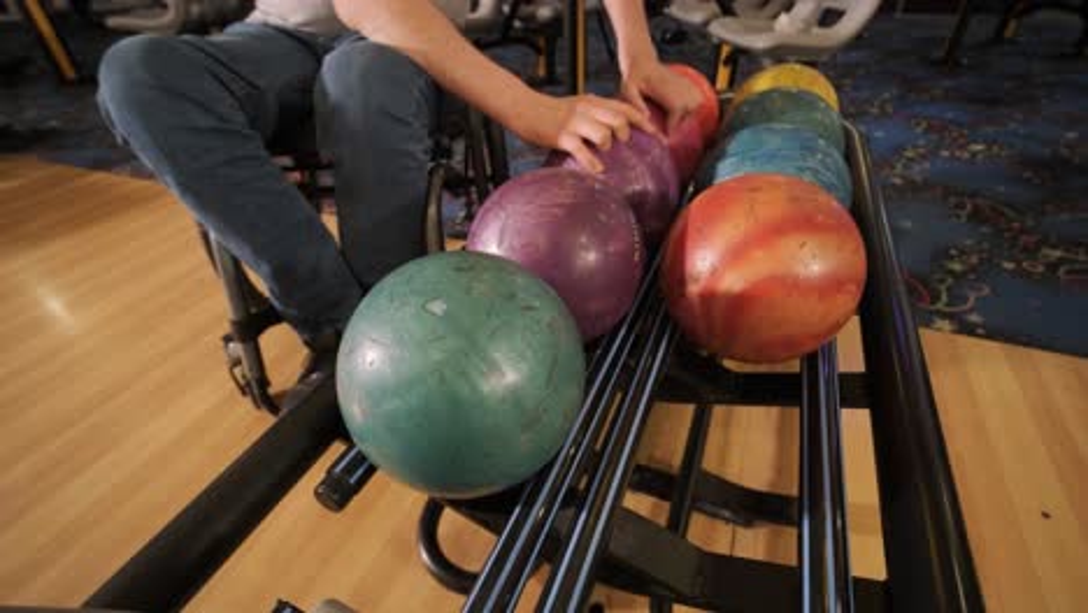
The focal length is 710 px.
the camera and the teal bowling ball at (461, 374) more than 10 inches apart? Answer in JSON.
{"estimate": true}
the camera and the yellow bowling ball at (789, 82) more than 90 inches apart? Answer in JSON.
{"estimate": false}
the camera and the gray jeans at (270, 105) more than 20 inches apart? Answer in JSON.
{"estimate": true}
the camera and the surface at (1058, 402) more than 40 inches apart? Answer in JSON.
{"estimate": true}
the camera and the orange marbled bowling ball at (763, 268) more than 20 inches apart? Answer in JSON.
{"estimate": true}
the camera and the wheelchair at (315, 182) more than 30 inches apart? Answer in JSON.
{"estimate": true}
